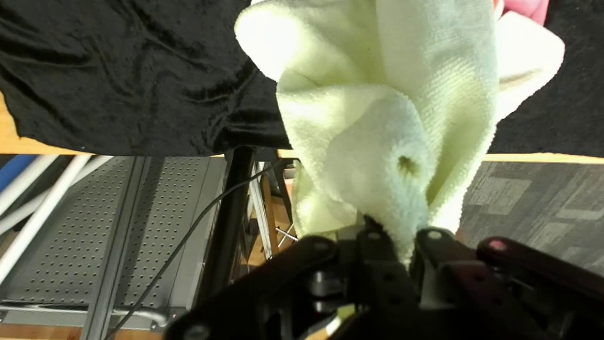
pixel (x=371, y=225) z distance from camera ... 5.5 inches
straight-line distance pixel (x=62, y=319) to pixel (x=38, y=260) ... 7.8 inches
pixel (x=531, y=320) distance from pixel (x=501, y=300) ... 0.4 inches
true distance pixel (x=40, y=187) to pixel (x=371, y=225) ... 49.7 inches
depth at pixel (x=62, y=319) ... 38.2 inches
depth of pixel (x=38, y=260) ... 41.9 inches
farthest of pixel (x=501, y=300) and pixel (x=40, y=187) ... Pixel (x=40, y=187)
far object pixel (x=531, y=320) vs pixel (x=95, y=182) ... Pixel (x=95, y=182)
